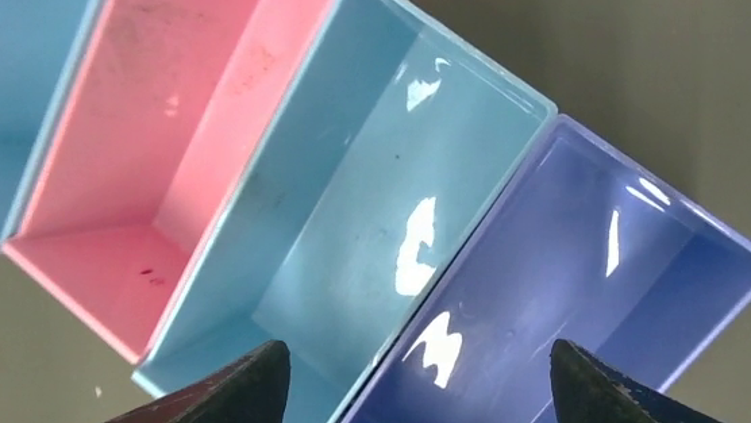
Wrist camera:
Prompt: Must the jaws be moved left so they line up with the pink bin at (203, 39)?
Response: yes

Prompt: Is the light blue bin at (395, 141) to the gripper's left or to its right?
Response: left

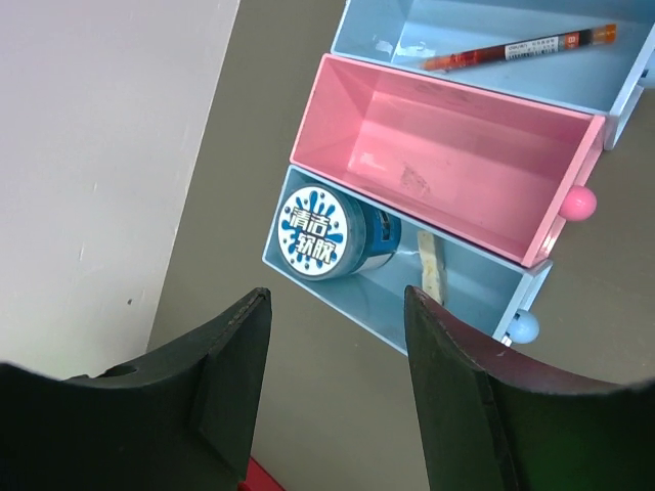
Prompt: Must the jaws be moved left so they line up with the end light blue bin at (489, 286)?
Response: no

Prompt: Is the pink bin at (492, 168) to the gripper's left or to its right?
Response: right

